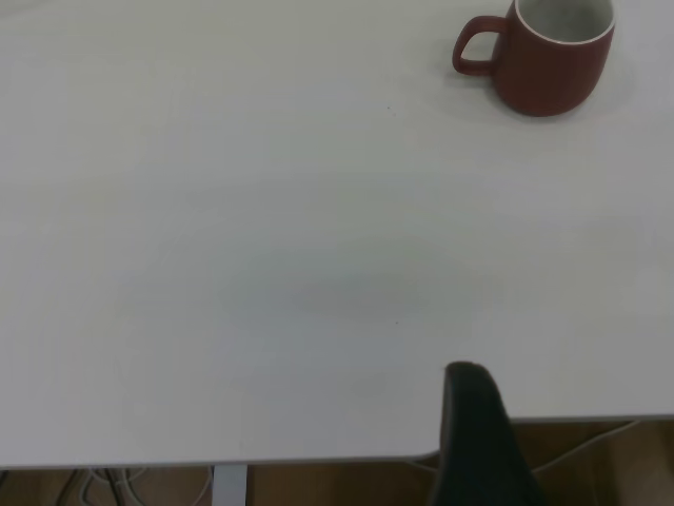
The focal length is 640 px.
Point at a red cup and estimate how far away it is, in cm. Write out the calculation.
Position in the image: (548, 58)
Edges: (452, 58), (607, 58)
Span in pixels = 607 - 452 = 155 px
Real span ≈ 12.0 cm
Distance from the camera = focal length · real span / span in pixels = 640 · 12.0 / 155 = 49.5 cm
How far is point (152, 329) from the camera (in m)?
0.46
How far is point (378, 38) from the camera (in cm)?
57.1
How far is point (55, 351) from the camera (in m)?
0.46
